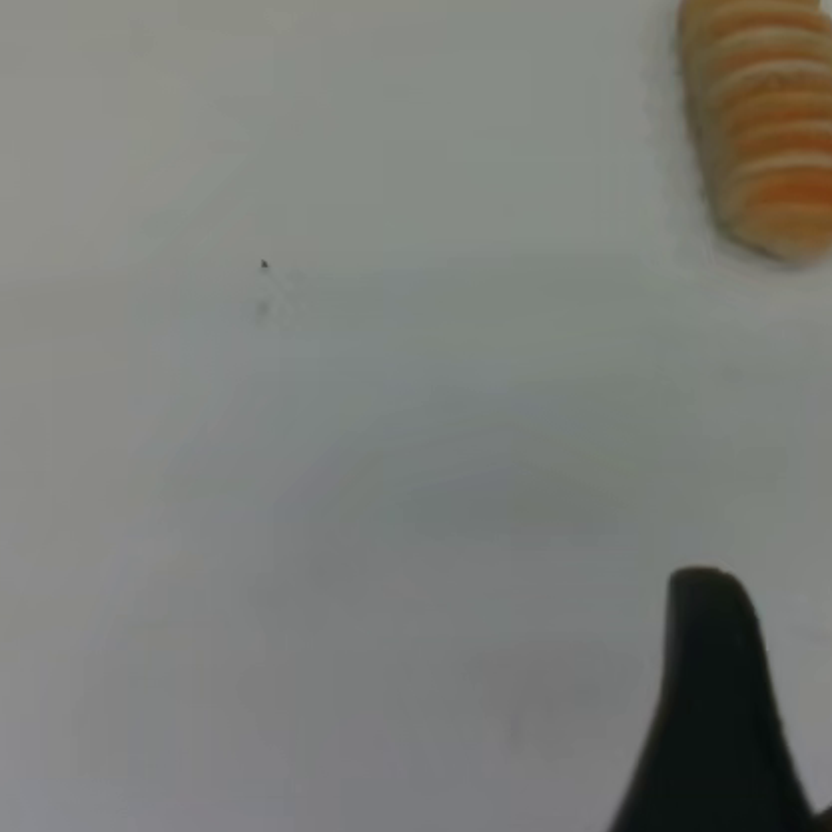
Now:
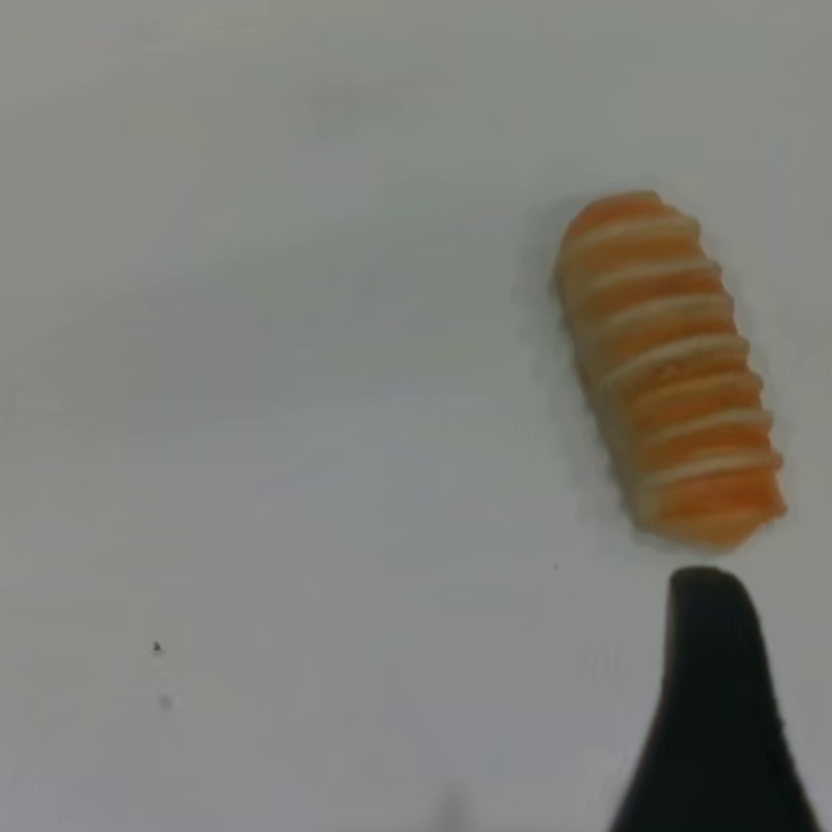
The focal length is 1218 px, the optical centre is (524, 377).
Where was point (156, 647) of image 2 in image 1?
[264, 265]
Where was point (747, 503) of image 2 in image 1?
[828, 201]
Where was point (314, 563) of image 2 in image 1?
[416, 229]
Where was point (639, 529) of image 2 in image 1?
[722, 238]
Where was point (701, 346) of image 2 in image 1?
[804, 69]
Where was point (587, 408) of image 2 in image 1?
[688, 140]
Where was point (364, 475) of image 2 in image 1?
[473, 167]
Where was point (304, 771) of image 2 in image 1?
[380, 390]
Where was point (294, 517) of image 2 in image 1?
[404, 191]
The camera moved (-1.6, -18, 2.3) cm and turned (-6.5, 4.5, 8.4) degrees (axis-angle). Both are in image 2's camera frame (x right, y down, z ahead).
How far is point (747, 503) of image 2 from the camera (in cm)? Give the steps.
Same point in image 1: (828, 201)
Lens distortion: small
With the camera's turn undone = (828, 201) rotated by (6.5, -4.5, -8.4) degrees = (695, 25)
Parallax in y = 25 - 503 = -478 px
Pixels from centre = 25 - 377 = -352 px
Depth = (focal length · move down - pixels from centre · move ahead) / parallax = (1218 · (-18) - (-352) · 2.3) / (-478) = (-21924 - (-809.6)) / (-478) = -21114.4 / (-478) = 44.2 cm
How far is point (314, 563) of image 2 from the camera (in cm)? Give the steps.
Same point in image 1: (416, 229)
Lens distortion: small
With the camera's turn undone = (416, 229) rotated by (6.5, -4.5, -8.4) degrees = (284, 109)
Parallax in y = 109 - 563 = -454 px
Pixels from centre = 109 - 377 = -268 px
Depth = (focal length · move down - pixels from centre · move ahead) / parallax = (1218 · (-18) - (-268) · 2.3) / (-454) = (-21924 - (-616.4)) / (-454) = -21307.6 / (-454) = 46.9 cm
